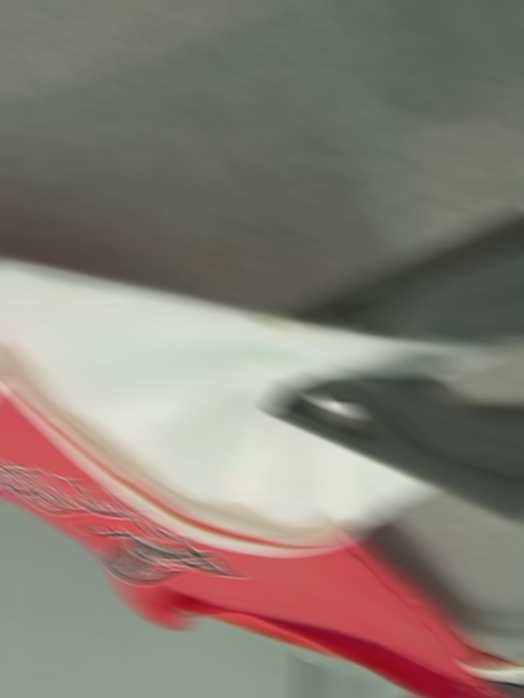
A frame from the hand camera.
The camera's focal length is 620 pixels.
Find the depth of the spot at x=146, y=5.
116 millimeters.
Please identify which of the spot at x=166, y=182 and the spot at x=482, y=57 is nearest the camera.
The spot at x=482, y=57.
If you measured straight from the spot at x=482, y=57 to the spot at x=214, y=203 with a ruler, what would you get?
62 millimeters.
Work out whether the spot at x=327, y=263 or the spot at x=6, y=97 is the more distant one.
The spot at x=327, y=263.
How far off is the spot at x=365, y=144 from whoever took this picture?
132 millimeters.
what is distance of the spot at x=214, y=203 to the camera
148 millimeters.
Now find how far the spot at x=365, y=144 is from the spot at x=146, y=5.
50 millimeters.
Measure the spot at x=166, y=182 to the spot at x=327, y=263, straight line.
44 millimeters.
